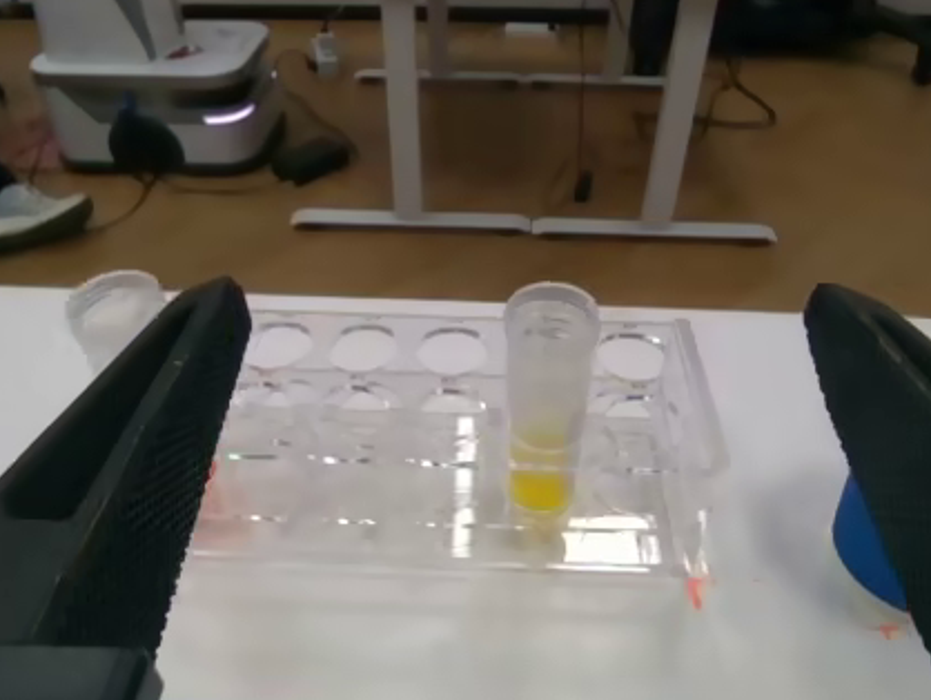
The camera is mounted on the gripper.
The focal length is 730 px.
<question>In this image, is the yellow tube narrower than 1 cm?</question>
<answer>No</answer>
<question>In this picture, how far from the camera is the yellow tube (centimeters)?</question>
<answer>Approximately 23.4 cm</answer>
